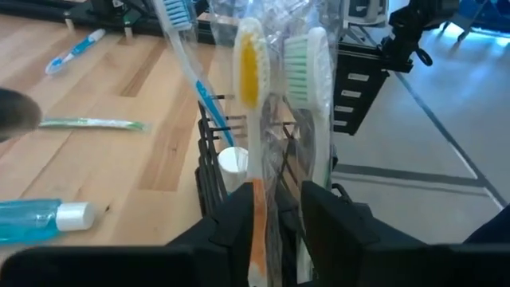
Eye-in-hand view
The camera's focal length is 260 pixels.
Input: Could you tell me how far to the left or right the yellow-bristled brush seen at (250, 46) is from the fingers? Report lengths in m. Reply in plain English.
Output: The lateral move that lines the hand up with the yellow-bristled brush seen at (250, 46) is 0.012 meters to the left.
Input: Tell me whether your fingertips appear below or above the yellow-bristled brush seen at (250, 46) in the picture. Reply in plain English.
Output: The fingertips appear below the yellow-bristled brush seen at (250, 46) in the picture.
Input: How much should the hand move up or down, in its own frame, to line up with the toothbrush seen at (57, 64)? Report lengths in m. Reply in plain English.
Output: The up/down move of the end effector in its own frame that lines it up with the toothbrush seen at (57, 64) is 0.041 meters up.
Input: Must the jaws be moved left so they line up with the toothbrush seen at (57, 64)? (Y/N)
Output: Y.
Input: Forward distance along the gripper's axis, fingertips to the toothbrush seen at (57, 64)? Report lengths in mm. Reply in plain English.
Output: Moving straight along its axis, the tool tip reaches the level of the toothbrush seen at (57, 64) after 289 millimeters.
